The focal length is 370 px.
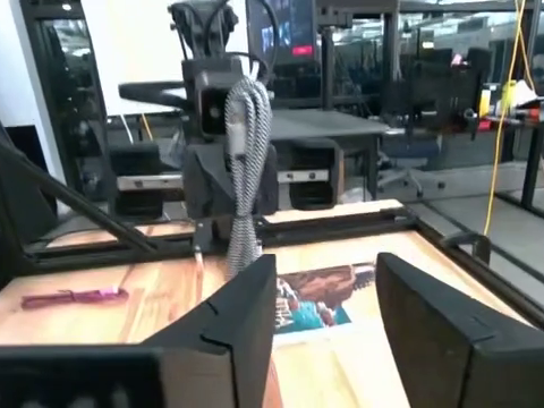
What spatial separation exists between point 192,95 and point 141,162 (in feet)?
0.246

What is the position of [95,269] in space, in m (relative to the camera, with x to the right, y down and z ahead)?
(-0.296, 0.110, 0.641)

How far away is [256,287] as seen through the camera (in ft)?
0.263

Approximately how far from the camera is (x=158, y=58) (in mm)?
2803

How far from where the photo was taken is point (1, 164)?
23.11 inches

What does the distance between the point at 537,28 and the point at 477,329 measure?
4.827 metres

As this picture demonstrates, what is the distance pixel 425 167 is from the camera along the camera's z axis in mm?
3545

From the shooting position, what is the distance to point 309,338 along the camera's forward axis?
0.433 m

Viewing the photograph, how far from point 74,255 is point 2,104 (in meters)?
3.060

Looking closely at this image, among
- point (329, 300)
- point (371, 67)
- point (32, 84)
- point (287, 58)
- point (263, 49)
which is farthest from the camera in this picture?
point (371, 67)

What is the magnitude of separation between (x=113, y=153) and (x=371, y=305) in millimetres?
363

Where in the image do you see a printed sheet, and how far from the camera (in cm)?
(317, 296), 50.9 cm

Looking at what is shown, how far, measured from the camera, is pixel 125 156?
0.276m

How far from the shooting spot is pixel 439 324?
6.6 centimetres

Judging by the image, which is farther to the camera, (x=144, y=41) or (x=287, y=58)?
(x=144, y=41)

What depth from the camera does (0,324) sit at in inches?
20.17

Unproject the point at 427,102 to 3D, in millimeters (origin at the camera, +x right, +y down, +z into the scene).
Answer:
(924, -600, 2115)

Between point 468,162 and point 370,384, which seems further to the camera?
point 468,162
